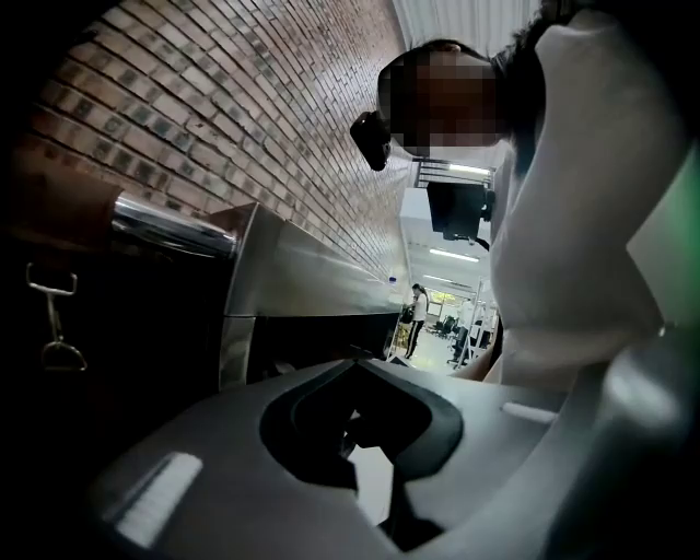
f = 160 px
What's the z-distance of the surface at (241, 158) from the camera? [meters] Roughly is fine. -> 0.38 m
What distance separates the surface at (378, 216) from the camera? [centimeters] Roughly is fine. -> 159 cm
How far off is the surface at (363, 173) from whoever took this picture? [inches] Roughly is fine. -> 43 in
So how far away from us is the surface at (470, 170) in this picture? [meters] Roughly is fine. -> 2.57 m
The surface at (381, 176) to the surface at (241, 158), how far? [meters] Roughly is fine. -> 1.30 m
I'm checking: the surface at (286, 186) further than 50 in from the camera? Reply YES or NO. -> NO
